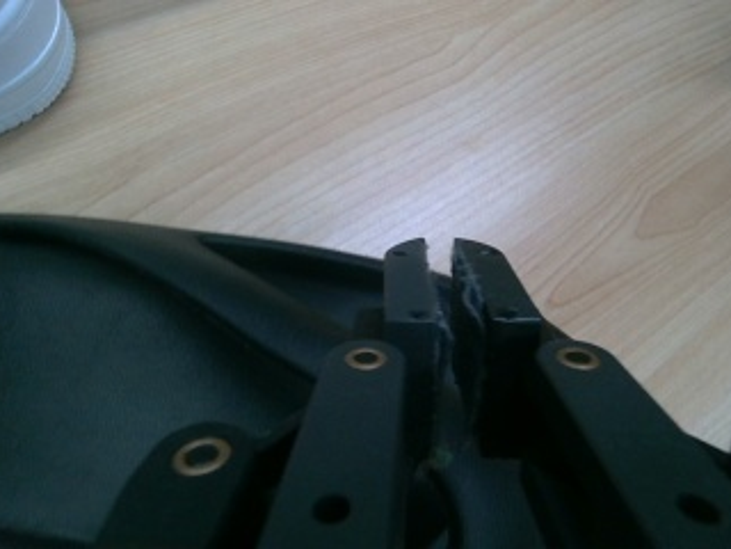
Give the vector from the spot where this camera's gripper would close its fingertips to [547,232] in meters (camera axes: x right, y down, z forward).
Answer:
(0.063, -0.025, 0.099)

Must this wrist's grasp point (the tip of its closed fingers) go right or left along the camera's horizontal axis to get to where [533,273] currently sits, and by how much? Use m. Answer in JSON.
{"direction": "right", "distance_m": 0.054}

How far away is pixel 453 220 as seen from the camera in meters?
0.206

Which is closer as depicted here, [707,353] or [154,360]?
[154,360]

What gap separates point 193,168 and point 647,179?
0.673 ft

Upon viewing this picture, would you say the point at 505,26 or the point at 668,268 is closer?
the point at 668,268

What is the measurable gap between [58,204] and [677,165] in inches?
10.69

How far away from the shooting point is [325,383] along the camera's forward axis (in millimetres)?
70

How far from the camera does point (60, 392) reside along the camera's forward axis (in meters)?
0.158

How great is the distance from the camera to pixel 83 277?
0.172 meters

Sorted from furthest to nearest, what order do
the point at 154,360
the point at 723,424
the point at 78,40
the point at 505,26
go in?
the point at 505,26 > the point at 78,40 > the point at 723,424 > the point at 154,360

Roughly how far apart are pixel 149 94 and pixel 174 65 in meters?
0.018

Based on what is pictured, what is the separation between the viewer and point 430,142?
21.8 cm

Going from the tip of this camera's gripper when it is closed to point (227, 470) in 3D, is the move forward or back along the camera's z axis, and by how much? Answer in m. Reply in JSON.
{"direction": "back", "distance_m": 0.054}

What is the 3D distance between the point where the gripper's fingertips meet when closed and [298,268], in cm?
8.4

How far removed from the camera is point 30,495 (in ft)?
0.464

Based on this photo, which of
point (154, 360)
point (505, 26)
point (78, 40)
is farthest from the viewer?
point (505, 26)

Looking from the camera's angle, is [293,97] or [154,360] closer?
[154,360]

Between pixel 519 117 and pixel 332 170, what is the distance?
9.6 cm

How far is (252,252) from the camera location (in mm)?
182

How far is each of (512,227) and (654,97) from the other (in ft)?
0.397

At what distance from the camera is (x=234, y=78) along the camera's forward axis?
8.49 inches

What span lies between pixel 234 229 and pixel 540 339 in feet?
0.453

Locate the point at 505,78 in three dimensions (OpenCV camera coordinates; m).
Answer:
(0.069, -0.096, 0.239)

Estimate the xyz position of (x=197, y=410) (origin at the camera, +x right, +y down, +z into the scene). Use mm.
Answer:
(-54, 44, 163)

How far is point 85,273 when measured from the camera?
17.3cm

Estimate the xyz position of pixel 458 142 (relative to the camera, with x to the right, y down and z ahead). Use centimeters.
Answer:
(4.2, -5.9, 22.0)
